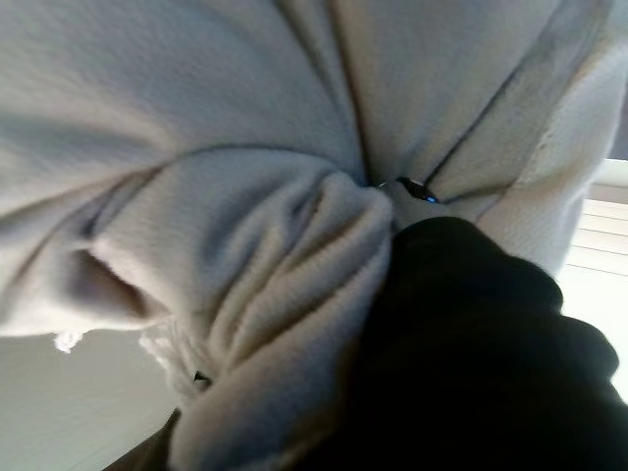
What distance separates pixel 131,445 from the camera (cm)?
approximately 95 centimeters

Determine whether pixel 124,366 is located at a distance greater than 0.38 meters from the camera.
yes

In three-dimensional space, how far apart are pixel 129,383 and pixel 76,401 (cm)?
approximately 15 centimeters

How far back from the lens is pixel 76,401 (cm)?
approximately 76 centimeters

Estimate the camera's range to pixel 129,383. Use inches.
approximately 35 inches

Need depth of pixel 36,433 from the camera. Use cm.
approximately 69 centimeters

